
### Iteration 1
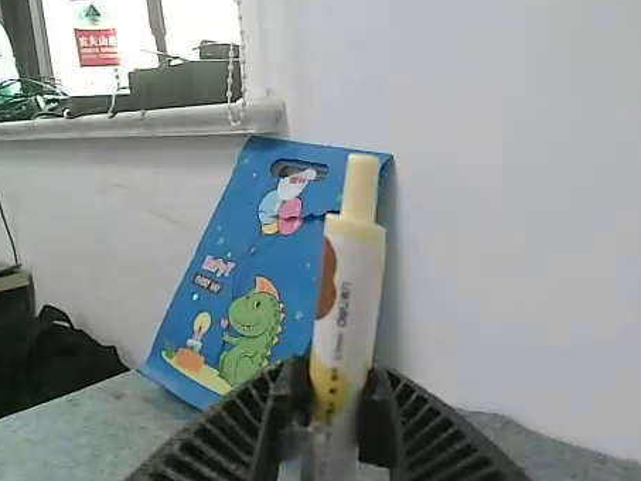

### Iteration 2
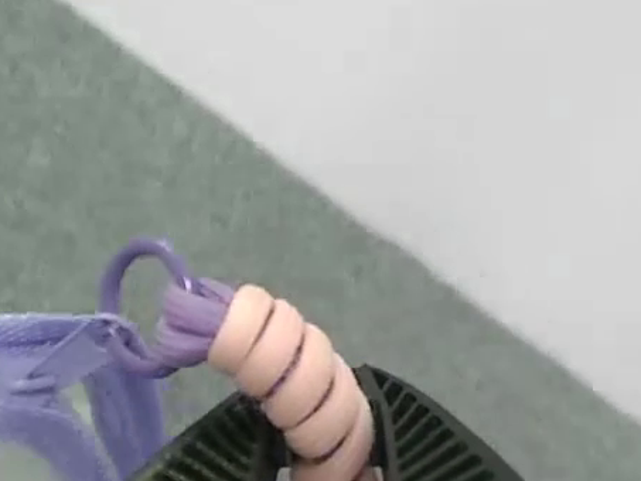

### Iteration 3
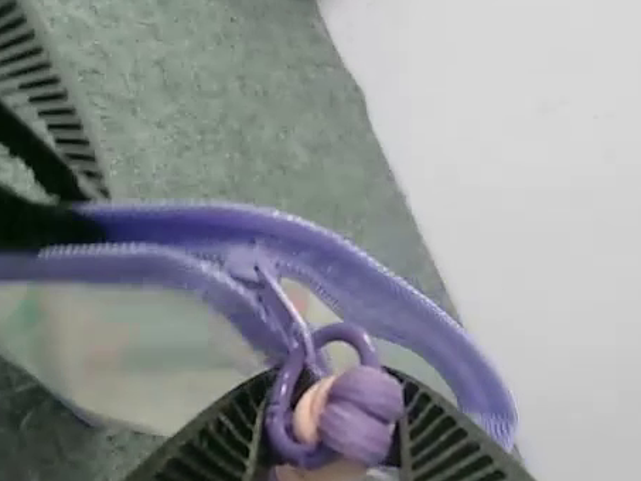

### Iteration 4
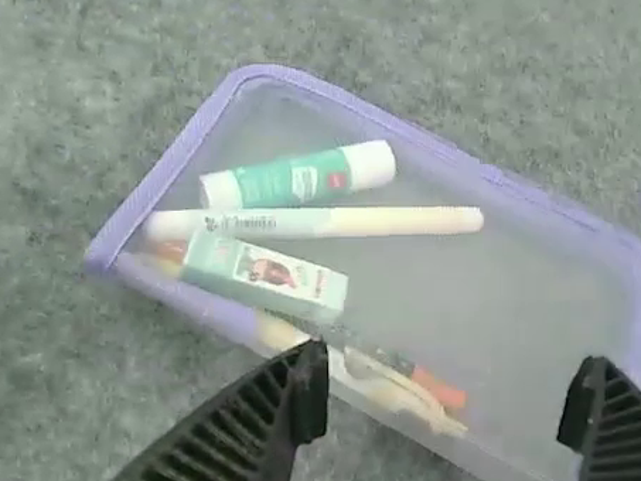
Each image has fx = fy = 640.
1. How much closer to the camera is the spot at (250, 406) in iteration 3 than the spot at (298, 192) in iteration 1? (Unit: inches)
19.3 inches
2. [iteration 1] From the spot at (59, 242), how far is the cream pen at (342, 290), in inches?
43.6 inches
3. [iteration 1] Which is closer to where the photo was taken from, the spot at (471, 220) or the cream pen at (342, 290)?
The cream pen at (342, 290)
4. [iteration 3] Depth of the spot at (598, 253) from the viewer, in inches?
19.2 inches
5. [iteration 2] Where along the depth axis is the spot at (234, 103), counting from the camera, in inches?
19.6 inches
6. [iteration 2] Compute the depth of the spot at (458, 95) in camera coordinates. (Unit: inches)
17.4 inches
